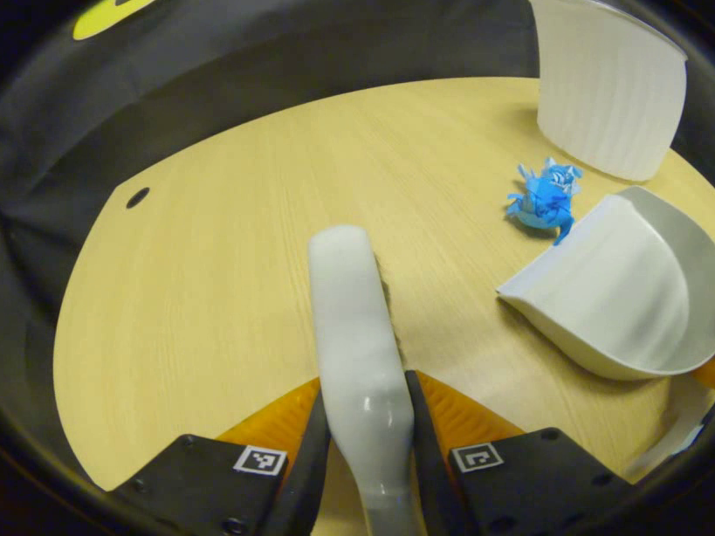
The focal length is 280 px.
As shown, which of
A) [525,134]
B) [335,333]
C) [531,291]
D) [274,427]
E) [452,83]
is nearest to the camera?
[274,427]

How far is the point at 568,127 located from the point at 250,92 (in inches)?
20.62

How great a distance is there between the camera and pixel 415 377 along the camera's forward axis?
0.133 metres

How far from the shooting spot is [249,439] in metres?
0.080

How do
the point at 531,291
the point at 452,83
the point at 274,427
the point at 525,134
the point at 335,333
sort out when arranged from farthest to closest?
the point at 452,83, the point at 525,134, the point at 531,291, the point at 335,333, the point at 274,427

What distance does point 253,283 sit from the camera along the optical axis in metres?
0.219

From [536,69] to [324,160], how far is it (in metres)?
0.694

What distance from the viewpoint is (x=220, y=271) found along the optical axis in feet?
0.766

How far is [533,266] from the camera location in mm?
181

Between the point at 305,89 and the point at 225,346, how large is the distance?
0.513 meters

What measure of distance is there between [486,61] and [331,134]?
0.472 metres

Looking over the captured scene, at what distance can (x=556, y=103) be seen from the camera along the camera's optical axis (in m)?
0.215

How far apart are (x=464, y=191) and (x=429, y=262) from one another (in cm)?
9.8

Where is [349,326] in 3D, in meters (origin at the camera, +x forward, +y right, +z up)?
(0.128, -0.004, -0.031)

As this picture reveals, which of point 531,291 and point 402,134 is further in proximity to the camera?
point 402,134

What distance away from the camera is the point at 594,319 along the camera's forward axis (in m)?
0.141

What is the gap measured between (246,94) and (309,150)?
0.253m

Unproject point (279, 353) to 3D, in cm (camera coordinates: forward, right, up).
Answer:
(18.0, -5.4, -6.8)

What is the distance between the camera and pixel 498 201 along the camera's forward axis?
0.229 m

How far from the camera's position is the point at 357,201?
256 mm

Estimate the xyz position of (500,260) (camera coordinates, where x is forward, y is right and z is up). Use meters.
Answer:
(0.194, 0.109, 0.005)

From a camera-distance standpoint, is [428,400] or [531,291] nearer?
[428,400]

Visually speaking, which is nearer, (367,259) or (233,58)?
(367,259)
